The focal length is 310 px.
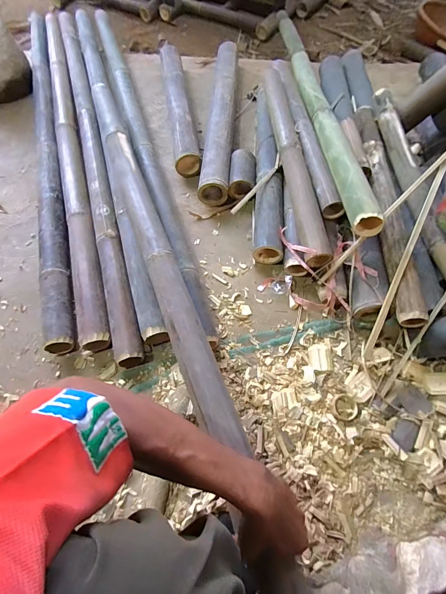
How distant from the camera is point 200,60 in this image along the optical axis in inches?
47.63

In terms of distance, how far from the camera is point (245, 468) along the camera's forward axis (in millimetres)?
358

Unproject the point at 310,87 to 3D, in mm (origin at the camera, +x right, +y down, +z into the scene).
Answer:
(268, -643, 934)

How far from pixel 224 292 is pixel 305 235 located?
0.737 feet

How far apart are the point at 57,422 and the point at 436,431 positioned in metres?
0.624

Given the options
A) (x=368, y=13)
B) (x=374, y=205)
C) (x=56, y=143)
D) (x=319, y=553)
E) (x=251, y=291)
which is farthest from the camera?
(x=368, y=13)

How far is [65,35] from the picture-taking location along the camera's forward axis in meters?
1.239

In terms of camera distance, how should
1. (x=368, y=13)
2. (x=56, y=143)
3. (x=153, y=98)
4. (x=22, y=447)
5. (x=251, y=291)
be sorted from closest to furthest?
(x=22, y=447) → (x=251, y=291) → (x=56, y=143) → (x=153, y=98) → (x=368, y=13)

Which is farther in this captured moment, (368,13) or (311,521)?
(368,13)

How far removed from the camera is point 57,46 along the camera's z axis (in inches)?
47.76

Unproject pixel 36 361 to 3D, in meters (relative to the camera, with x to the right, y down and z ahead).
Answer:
(-0.403, 0.141, 0.661)

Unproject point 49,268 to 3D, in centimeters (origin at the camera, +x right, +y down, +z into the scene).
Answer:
(-40.2, -6.6, 70.9)

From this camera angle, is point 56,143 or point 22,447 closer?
point 22,447

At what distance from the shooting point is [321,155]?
748 mm

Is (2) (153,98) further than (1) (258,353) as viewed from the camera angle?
Yes

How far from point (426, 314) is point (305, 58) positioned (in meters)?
0.996

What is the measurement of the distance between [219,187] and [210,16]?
63.84 inches

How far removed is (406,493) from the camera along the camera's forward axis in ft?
1.728

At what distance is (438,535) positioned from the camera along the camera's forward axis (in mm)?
452

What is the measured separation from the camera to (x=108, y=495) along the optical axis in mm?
245

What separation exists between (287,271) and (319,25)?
175.4 centimetres

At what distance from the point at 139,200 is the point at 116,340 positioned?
306 mm

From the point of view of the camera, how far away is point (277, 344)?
65.7 centimetres
